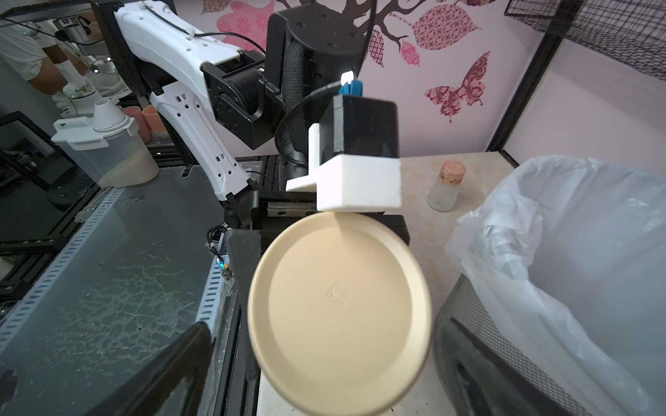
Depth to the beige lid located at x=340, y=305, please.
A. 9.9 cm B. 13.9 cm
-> A.
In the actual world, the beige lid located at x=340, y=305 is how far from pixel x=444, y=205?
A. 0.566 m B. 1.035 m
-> A.
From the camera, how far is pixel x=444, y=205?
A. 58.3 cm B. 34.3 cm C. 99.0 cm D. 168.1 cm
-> A.
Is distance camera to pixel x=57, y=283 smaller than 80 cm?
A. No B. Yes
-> B.
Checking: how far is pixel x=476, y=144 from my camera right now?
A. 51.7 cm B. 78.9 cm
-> B.
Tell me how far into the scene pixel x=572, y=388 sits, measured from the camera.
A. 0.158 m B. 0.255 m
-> A.
